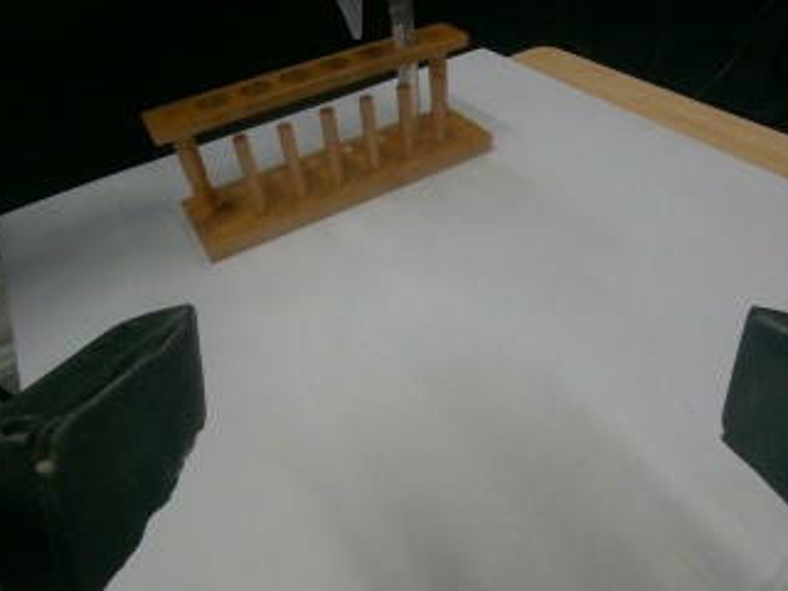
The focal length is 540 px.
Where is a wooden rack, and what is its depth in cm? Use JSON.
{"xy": [245, 213], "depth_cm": 38.0}
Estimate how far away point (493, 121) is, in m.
0.48
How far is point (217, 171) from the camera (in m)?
0.45
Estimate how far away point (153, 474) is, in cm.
7.3
